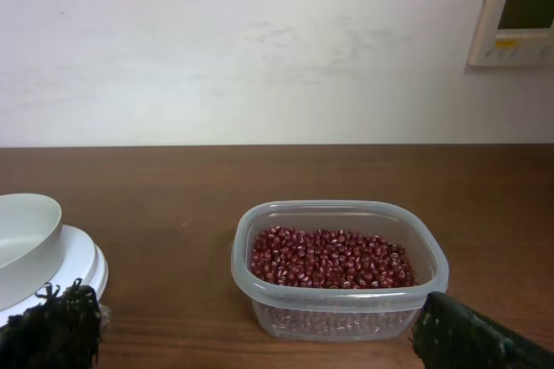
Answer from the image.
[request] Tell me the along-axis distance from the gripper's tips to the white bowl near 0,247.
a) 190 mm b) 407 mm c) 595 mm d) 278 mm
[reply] a) 190 mm
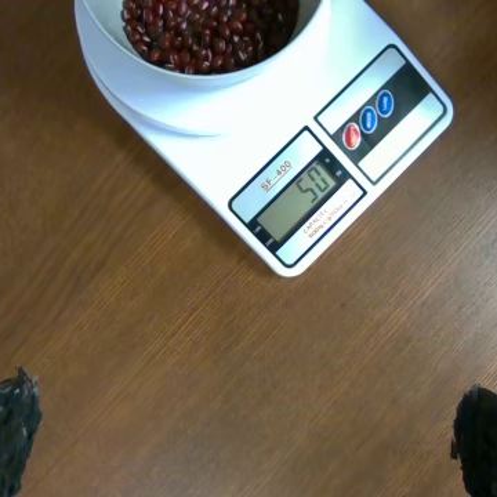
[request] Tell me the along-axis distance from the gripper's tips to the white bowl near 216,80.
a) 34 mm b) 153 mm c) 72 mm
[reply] b) 153 mm
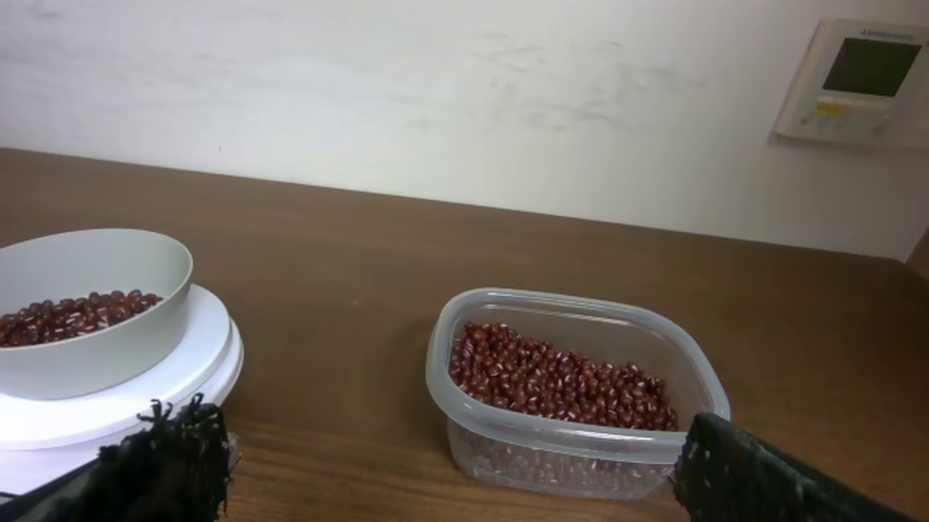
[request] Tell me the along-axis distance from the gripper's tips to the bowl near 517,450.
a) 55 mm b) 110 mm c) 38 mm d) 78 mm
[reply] b) 110 mm
